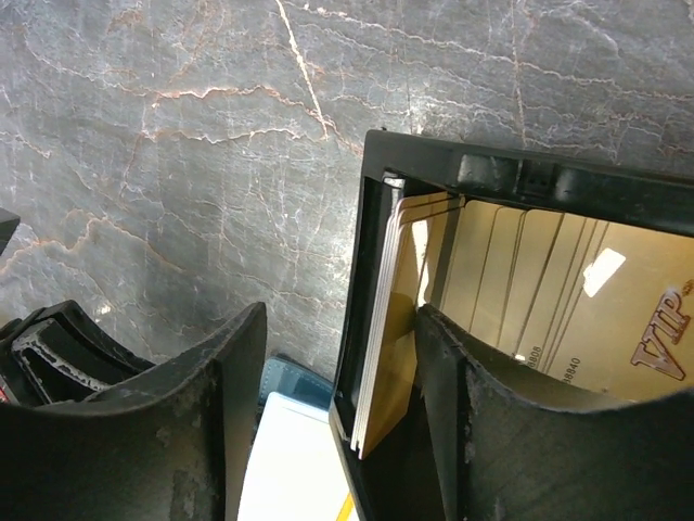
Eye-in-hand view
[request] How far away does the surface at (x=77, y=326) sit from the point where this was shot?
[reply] approx. 7.6 inches
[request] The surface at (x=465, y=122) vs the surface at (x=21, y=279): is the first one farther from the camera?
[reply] no
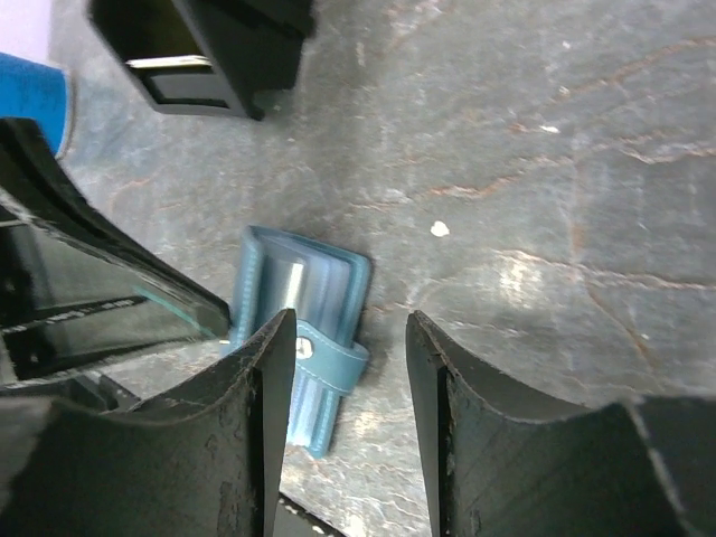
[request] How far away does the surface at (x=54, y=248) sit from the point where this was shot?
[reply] approx. 6.7 inches
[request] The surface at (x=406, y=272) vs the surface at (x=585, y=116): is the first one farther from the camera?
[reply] yes
